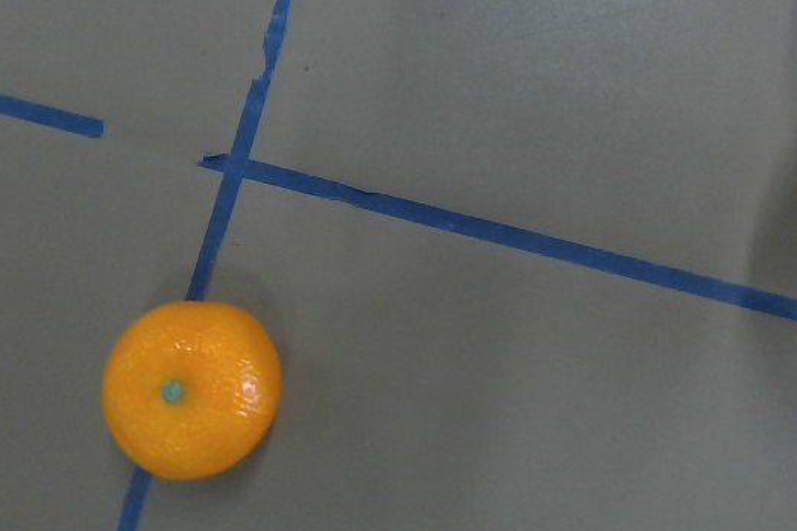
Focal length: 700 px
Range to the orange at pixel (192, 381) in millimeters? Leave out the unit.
290

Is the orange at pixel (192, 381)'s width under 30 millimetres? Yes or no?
No

